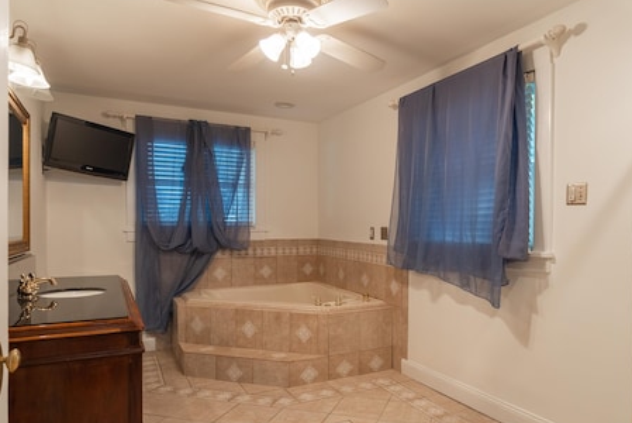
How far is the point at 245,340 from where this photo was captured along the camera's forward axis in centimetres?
348

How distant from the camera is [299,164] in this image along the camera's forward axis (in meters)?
4.90

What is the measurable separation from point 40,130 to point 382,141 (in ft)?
9.03

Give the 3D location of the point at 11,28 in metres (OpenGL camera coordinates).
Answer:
(-1.58, 0.95, -2.57)

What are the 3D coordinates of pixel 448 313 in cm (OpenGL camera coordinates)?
(93, -72, -294)

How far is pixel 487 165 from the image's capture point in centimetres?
249

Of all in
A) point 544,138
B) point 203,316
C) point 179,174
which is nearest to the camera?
point 544,138

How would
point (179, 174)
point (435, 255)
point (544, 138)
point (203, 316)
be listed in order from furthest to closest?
point (179, 174) → point (203, 316) → point (435, 255) → point (544, 138)

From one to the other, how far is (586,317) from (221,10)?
2203mm

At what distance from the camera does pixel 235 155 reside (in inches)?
176

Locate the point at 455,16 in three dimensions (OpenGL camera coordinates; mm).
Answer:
(755, 1044, -2349)

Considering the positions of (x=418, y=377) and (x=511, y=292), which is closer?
(x=511, y=292)

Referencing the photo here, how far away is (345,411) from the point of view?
2721 millimetres

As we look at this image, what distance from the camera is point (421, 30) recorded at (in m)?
2.54

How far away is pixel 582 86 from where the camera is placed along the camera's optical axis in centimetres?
210

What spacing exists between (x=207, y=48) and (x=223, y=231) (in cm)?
187

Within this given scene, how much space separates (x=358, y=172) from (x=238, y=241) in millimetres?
1365

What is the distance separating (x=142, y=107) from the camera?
4.29m

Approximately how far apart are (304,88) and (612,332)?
285cm

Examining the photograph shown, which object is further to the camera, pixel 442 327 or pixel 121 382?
pixel 442 327

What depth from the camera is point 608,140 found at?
1956mm

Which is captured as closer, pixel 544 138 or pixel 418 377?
pixel 544 138

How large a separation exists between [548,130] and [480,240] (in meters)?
0.71
